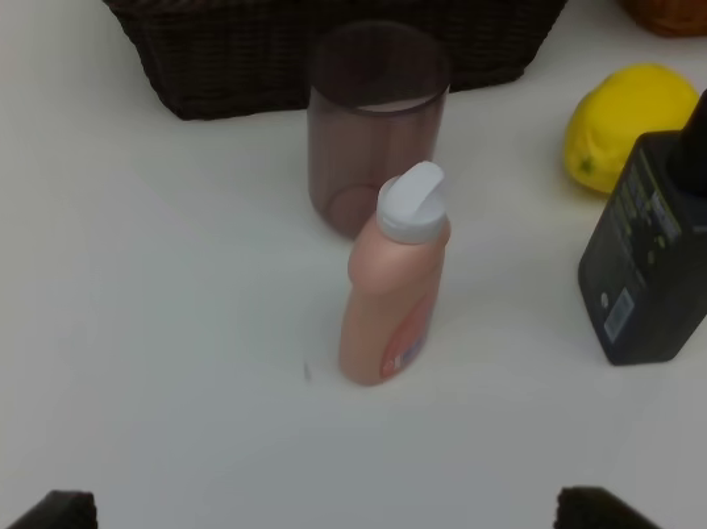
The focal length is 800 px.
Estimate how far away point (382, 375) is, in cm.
35.0
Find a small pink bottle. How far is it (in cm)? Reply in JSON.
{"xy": [396, 259], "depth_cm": 29.8}
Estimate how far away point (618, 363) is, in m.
0.36
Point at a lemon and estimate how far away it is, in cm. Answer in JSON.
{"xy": [643, 99], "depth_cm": 38.6}
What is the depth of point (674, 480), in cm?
33.5
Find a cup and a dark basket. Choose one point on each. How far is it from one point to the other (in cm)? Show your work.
Cup: pixel (379, 73), depth ≈ 34.4 cm
Dark basket: pixel (217, 58), depth ≈ 41.3 cm
Offset across the image ≈ 8.1 cm
Depth offset = 41.3 - 34.4 = 6.9 cm
Distance = √(offset across the image² + depth offset²) = √(8.1² + 6.9²) = 10.6 cm
